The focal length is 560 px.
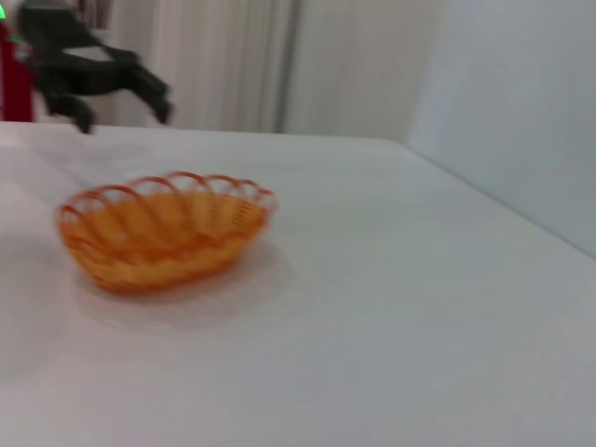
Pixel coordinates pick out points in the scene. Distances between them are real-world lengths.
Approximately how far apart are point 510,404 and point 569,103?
0.383m

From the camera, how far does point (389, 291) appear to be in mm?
438

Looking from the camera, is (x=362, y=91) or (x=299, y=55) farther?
(x=299, y=55)

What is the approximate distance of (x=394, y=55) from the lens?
1081 mm

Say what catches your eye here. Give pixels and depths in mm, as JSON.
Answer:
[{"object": "basket", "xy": [164, 234], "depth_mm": 462}]

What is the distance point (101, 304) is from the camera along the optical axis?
1.213ft

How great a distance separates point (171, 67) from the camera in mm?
1667

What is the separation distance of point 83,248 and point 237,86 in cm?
143.9

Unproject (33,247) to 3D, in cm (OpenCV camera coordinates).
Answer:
(-20.3, 1.7, 42.9)

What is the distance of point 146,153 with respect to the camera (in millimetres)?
675

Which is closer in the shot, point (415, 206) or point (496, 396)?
point (496, 396)

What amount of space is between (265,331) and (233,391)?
6.1 cm

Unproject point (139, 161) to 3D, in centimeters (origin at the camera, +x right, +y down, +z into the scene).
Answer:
(-18.7, -7.2, 64.2)

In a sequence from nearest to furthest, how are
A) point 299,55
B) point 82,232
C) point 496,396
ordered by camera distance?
point 496,396 < point 82,232 < point 299,55

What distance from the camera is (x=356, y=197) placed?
626 mm

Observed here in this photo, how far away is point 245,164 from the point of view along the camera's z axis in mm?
687

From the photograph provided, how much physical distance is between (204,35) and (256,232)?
1355 mm

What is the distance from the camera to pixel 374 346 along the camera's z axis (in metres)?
0.365
